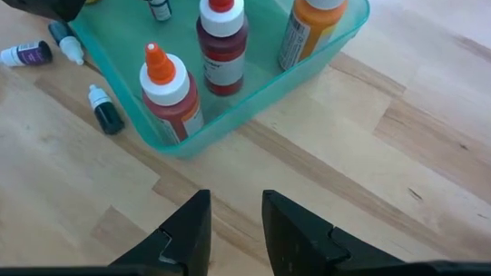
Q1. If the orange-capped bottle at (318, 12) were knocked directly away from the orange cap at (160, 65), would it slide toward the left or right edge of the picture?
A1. right

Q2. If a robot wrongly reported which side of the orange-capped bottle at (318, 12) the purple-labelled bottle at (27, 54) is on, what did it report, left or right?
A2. right

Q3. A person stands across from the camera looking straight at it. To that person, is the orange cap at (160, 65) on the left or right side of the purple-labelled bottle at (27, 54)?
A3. left

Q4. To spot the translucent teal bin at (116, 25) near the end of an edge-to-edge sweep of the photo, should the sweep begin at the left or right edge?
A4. right

